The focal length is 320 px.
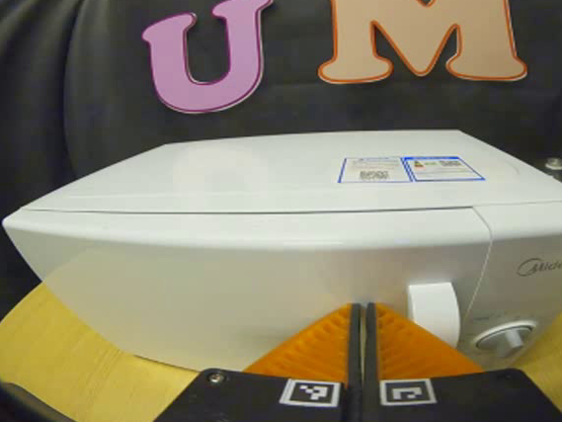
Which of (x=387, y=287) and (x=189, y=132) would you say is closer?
(x=387, y=287)

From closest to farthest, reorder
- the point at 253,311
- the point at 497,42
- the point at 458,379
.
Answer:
the point at 458,379 < the point at 253,311 < the point at 497,42

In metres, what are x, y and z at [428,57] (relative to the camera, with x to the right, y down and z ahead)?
(0.227, -0.289, 0.419)

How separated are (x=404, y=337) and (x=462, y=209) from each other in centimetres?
7.2

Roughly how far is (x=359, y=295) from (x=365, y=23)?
1.572 ft

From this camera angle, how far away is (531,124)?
41.3cm

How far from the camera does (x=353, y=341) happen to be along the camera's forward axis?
109 millimetres

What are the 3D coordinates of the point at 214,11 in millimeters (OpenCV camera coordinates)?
(-147, -391, 451)

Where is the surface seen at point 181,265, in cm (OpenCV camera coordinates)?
(-5.0, 3.0, 14.9)

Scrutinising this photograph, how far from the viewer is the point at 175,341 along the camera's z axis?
0.691 ft

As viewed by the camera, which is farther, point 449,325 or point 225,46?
point 225,46

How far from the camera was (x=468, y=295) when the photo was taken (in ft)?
0.424

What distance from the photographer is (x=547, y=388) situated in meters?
0.179

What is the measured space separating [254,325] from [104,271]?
3.98 inches

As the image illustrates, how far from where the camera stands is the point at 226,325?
6.91 inches

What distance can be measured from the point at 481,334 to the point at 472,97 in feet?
1.541

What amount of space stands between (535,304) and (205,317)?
0.194 meters

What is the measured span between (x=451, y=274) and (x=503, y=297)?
4.4cm

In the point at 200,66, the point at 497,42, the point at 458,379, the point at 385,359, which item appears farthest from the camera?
the point at 200,66

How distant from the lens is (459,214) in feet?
0.406

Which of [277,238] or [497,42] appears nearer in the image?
[277,238]

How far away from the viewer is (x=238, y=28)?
0.463m

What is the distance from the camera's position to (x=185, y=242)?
14.1 centimetres
